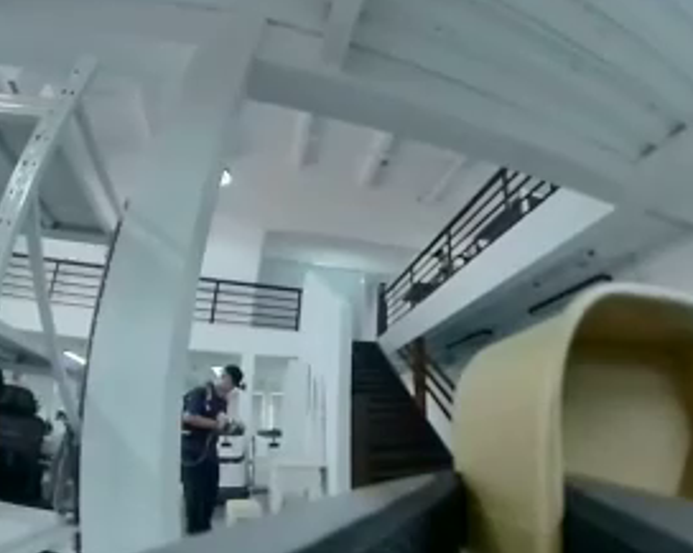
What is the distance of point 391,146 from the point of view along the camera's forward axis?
22.315ft

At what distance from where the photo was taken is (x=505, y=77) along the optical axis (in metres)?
1.70

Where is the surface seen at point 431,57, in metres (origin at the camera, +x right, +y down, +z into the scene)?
(0.347, -1.042, 1.667)

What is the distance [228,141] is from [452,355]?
4.93m

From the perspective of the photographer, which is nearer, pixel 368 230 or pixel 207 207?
pixel 207 207

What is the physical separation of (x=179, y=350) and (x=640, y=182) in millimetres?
2579

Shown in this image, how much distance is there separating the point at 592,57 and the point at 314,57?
4.250 ft

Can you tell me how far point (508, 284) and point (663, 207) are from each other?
1.72m

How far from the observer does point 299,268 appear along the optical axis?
315.78 inches

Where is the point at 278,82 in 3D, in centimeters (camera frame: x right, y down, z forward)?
(-31.8, -81.8, 162.4)

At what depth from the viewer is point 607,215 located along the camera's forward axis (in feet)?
7.62

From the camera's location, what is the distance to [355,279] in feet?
27.29

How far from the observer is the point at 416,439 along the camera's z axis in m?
4.17

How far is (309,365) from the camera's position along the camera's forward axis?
15.077 feet

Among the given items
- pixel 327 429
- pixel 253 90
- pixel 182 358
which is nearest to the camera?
pixel 182 358

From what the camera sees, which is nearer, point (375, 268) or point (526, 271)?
point (526, 271)

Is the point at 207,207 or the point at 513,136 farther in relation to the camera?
the point at 513,136

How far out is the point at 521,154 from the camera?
1833mm

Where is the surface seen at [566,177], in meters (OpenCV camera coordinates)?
(1.240, -0.605, 1.944)

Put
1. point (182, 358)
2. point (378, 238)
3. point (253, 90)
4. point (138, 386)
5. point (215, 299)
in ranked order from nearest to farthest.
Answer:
point (138, 386)
point (182, 358)
point (253, 90)
point (215, 299)
point (378, 238)

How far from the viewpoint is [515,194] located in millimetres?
3761

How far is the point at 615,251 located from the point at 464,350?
2.81 m

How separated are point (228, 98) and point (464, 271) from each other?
128.90 inches
